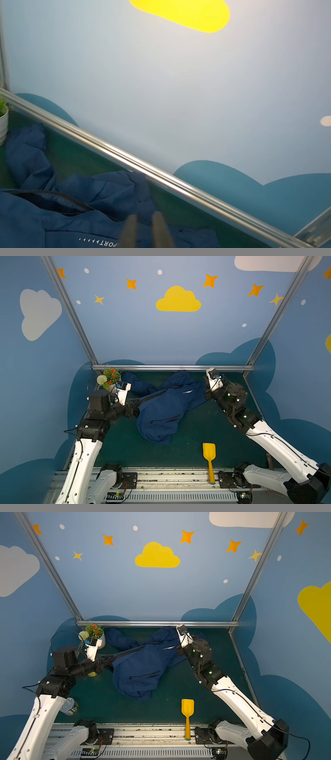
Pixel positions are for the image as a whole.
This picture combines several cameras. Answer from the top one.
The gap from the gripper tips to the white lettering at 100,242 is around 31.7 cm.
